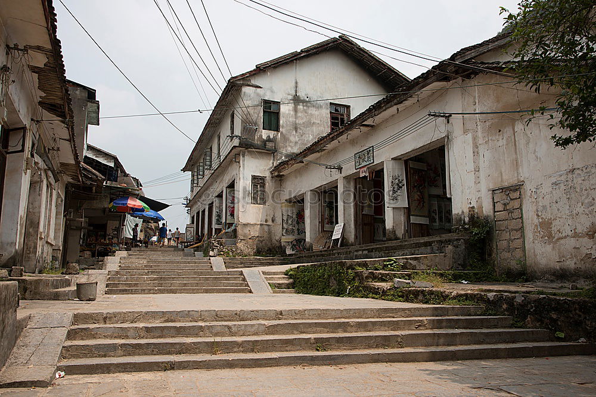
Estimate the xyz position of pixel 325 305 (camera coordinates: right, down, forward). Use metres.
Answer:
(0.38, 1.52, 6.37)

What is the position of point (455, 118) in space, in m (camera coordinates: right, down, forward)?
(3.80, -1.94, 10.83)

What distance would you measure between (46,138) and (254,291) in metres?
6.20

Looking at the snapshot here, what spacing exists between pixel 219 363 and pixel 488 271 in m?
6.77

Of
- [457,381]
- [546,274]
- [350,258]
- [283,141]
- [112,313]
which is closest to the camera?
[457,381]

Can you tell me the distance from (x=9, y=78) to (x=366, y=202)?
11800 mm

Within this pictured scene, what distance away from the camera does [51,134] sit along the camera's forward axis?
10.6m

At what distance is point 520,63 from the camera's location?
569 centimetres

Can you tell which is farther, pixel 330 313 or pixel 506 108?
pixel 506 108

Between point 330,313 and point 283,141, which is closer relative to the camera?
point 330,313

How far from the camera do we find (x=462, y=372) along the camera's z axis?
4.42 meters

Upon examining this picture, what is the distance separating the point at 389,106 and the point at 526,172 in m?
4.56

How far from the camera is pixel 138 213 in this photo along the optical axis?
23203 millimetres

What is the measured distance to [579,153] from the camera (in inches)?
317

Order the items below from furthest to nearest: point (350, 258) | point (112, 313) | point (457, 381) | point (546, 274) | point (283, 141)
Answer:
point (283, 141), point (350, 258), point (546, 274), point (112, 313), point (457, 381)

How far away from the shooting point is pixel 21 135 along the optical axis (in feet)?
27.3

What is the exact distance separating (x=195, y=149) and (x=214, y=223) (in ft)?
22.5

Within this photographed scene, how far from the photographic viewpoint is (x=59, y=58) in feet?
23.5

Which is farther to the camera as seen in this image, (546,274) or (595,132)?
(546,274)

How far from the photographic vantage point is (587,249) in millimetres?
7824

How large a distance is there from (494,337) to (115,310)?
458cm

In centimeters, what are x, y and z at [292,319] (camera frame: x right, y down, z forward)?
(-7, 150, 557)

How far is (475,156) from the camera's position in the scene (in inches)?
400
